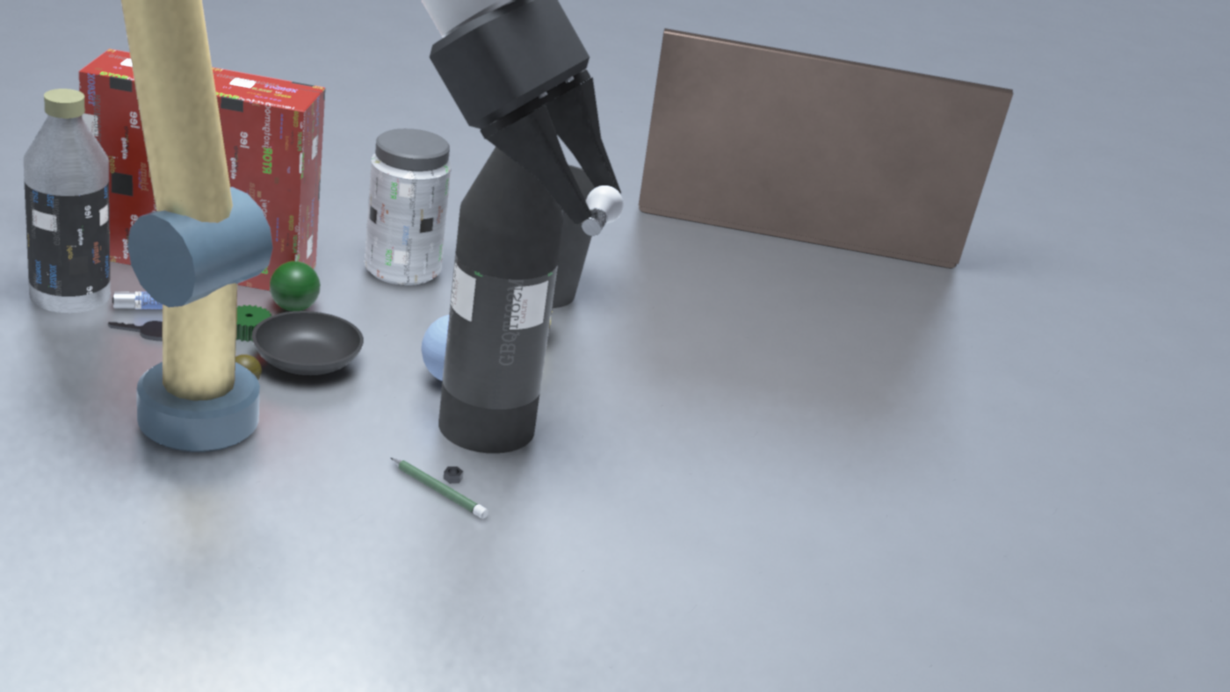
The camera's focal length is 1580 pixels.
In this image, the depth of the bowl at (307, 342) is roughly 1.31 m.
Comparing the nut at (453, 474) and point (971, 153), the smaller distance from the camera belongs to the nut at (453, 474).
Taking depth into account, the battery at (134, 300) and the ball at (294, 286) are 0.13 m apart.
Judging by eye, the battery at (134, 300) is 1.32 m from the camera.
Out of point (312, 94) and point (820, 45), the one further from the camera is point (820, 45).
